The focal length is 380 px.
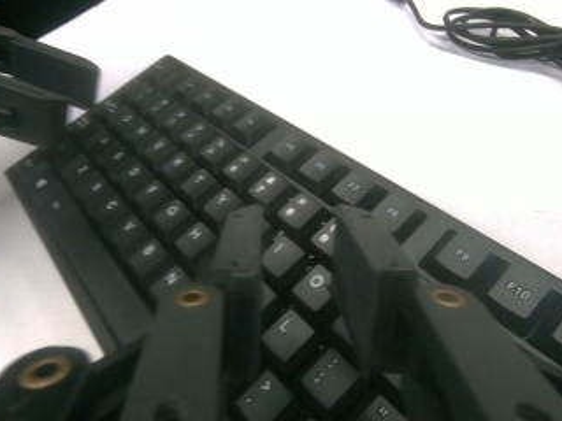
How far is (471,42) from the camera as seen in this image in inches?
8.81

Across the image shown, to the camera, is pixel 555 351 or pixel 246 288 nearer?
pixel 246 288

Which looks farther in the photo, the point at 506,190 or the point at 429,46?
the point at 429,46

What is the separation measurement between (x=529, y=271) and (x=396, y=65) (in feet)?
0.496

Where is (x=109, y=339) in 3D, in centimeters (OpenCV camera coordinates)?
(-6.6, 5.0, 14.4)

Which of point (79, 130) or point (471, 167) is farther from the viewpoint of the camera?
point (79, 130)

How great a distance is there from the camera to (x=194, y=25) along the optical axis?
31.0cm

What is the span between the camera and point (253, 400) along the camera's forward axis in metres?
0.118

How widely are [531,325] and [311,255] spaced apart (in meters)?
0.071

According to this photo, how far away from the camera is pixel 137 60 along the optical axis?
294mm

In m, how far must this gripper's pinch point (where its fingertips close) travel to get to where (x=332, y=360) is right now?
0.043

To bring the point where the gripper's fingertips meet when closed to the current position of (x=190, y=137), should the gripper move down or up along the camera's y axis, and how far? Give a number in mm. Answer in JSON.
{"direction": "up", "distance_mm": 44}

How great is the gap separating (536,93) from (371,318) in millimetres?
183

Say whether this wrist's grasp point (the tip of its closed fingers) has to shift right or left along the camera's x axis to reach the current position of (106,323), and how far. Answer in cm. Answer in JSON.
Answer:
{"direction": "left", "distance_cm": 7.3}

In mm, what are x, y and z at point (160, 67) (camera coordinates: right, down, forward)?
(-77, -92, 240)

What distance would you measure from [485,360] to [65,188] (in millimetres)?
207

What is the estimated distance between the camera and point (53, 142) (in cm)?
16.3

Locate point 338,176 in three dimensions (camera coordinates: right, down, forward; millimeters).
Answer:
(24, -15, 164)

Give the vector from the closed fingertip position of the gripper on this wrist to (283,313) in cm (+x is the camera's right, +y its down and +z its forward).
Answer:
(-0.3, 2.9, 2.1)

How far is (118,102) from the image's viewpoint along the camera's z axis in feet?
0.752

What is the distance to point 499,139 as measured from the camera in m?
0.185

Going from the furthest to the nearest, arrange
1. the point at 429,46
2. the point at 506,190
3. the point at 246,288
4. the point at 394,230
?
the point at 429,46 > the point at 506,190 > the point at 394,230 > the point at 246,288

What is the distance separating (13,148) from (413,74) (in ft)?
0.878

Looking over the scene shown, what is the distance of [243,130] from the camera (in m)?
0.188

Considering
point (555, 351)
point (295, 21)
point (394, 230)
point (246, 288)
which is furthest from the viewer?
point (295, 21)

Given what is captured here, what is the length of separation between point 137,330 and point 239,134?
0.103 metres

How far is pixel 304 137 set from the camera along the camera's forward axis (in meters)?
0.181
